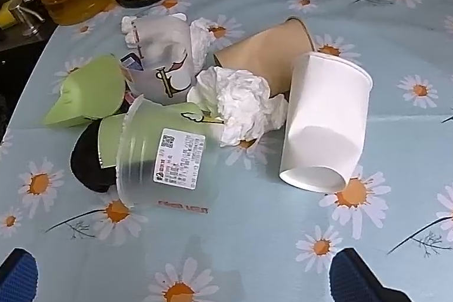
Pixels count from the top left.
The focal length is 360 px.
When swapping the brown paper cup at (267, 55) and the black wad, which object travels toward the left of the frame: the black wad or the brown paper cup at (267, 55)?
The brown paper cup

If the brown paper cup at (267, 55) drifted to the right in the image, would it gain clearance from the black wad?
Yes

Reading the picture as a north-up map, is the black wad further south than the brown paper cup at (267, 55)?
Yes

Would a gripper nudging the green box at (87, 93) straight to the image's closest side edge push it left or right?
Left

